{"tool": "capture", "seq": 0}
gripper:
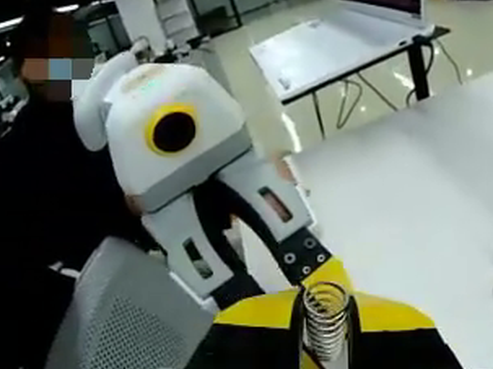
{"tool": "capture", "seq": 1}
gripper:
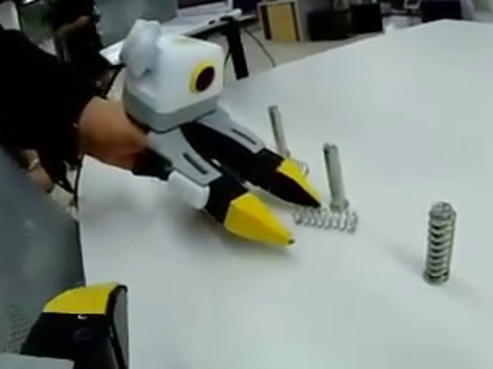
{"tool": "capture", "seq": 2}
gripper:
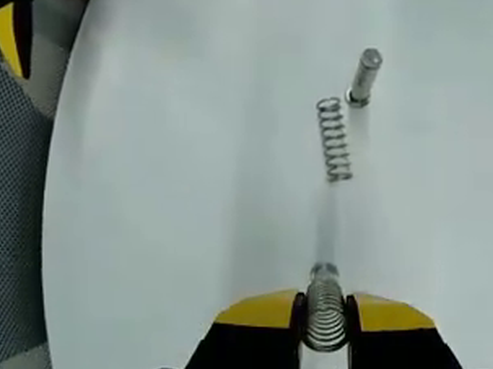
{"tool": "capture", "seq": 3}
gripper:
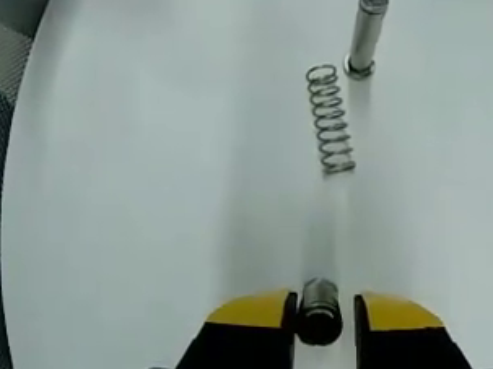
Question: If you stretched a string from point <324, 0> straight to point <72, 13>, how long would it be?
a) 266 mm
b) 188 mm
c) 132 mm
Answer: b

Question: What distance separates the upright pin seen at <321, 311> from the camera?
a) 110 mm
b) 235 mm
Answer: a

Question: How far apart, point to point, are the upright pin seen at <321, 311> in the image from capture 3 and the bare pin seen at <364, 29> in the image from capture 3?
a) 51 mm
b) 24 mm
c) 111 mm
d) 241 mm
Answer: c

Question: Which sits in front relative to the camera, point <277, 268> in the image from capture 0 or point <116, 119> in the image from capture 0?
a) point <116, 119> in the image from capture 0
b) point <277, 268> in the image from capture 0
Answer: a

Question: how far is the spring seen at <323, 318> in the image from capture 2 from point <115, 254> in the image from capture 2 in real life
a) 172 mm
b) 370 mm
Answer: a

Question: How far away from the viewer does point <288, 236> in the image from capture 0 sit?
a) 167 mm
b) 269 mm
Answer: a

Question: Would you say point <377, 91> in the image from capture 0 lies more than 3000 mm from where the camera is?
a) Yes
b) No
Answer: b

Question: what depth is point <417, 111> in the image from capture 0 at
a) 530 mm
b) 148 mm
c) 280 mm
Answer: a

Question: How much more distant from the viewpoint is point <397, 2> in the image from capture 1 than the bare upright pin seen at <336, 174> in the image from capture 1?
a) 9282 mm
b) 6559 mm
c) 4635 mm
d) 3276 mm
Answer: c

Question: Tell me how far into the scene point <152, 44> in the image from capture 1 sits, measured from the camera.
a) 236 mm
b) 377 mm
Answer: a

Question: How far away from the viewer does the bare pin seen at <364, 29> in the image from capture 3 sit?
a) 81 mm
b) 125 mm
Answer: b

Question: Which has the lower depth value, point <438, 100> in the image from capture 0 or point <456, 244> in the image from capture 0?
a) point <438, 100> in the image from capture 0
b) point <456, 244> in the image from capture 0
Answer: b

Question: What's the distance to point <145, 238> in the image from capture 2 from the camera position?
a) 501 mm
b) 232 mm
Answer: b

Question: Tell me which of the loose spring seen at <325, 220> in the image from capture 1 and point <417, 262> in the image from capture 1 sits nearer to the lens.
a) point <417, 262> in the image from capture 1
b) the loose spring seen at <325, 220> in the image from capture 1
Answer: a

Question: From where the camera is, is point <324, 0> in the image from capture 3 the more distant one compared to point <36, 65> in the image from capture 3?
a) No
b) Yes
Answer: a

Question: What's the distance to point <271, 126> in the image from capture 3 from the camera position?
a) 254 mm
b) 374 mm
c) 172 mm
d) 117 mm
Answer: c

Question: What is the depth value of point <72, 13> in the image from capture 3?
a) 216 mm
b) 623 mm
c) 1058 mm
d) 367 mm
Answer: a

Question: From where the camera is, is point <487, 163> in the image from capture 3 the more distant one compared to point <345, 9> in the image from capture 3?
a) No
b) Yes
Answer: a

